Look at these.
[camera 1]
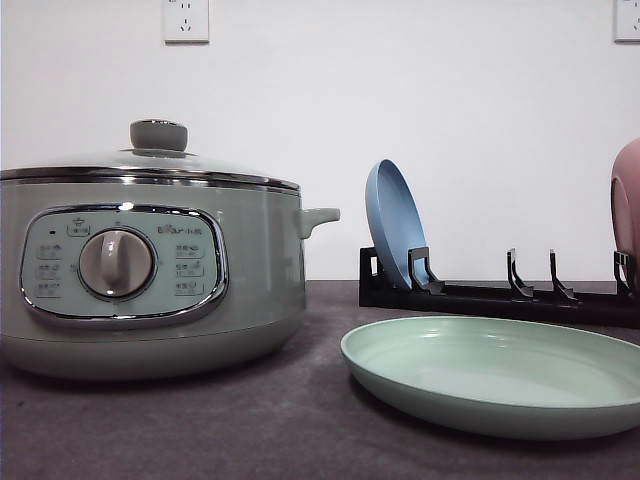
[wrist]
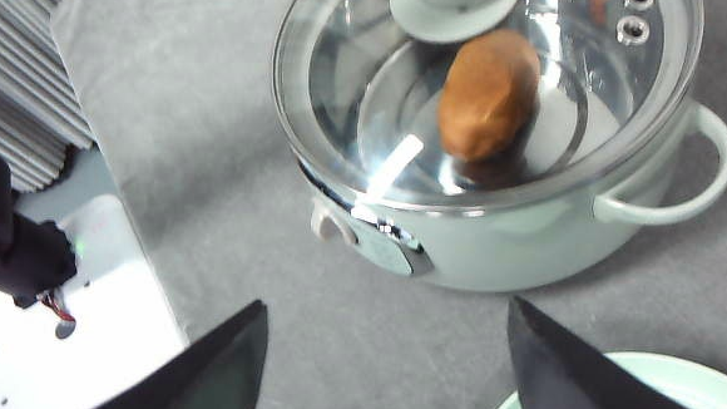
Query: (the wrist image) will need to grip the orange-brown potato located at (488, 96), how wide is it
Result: 2.6 inches
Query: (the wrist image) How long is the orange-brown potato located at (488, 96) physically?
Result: 3.6 inches
